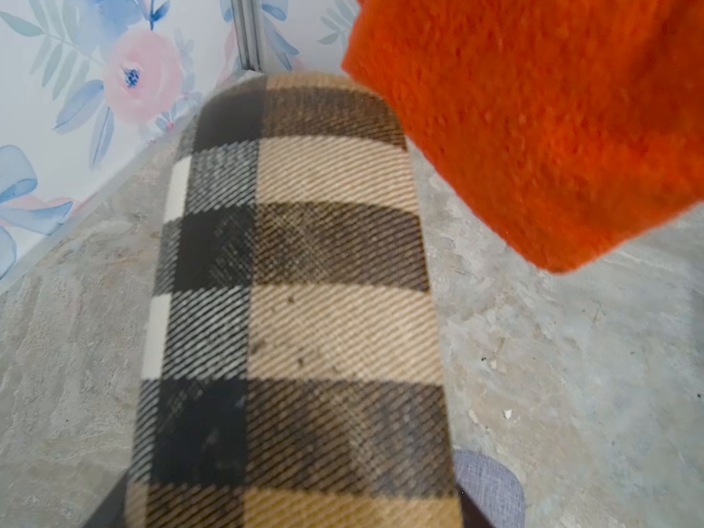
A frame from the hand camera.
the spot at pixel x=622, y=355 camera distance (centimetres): 43.4
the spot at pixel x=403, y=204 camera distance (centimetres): 9.0
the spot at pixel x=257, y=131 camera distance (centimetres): 9.0
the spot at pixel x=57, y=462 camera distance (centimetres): 32.9
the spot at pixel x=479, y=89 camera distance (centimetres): 11.5
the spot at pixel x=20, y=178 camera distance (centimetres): 43.4
